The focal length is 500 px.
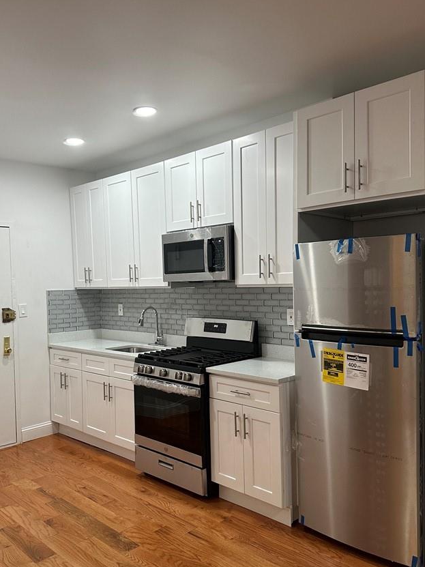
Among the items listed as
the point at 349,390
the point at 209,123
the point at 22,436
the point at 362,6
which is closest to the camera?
the point at 362,6

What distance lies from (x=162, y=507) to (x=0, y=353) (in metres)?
2.21

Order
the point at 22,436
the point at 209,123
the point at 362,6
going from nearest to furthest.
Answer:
1. the point at 362,6
2. the point at 209,123
3. the point at 22,436

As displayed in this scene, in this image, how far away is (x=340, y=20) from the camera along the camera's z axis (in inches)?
90.5

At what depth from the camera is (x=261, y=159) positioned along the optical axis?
10.9 ft

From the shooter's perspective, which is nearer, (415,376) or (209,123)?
(415,376)

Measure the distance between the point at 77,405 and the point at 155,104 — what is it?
8.94 feet

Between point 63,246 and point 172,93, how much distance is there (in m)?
2.41

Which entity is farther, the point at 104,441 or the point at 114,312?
the point at 114,312

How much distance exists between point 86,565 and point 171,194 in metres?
2.61

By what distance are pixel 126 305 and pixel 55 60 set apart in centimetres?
278

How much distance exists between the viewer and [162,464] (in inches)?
140

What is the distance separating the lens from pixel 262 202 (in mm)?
3312

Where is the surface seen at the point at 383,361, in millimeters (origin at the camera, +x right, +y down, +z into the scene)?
(836, 382, 2476)

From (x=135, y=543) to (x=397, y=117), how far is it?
2673mm

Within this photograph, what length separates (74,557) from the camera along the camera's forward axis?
8.70 feet

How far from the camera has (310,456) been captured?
2.81 m

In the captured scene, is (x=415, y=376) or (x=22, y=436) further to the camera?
(x=22, y=436)

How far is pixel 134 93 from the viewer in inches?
122

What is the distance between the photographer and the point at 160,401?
11.7 feet

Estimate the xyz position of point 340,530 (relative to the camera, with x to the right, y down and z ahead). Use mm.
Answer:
(684, 1325, 2671)

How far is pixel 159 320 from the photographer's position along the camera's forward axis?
4.65 metres

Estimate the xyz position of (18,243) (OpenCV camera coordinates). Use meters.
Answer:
(-1.83, -0.37, 4.67)
